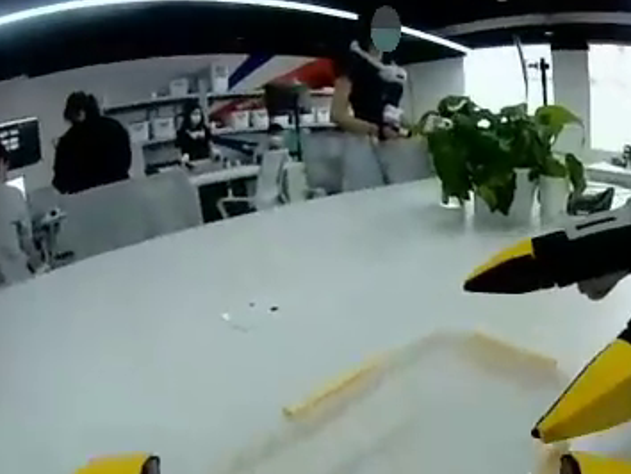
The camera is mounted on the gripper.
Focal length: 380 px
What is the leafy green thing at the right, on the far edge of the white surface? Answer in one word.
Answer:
Plant
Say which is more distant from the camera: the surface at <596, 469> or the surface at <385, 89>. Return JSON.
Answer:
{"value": "surface at <385, 89>"}
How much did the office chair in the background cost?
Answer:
The photo doesn't show what the chair cost, so I can't tell.
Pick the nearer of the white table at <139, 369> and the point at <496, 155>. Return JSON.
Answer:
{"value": "white table"}
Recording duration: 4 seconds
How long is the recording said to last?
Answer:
4 seconds
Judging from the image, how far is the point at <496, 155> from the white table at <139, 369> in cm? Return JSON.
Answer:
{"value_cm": 69.4}
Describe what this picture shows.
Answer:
A large white table with yellow strips on it and leafy greenery at its far edge, with black and yellow gripper parts in the foreground and several people in an office-like room behind.
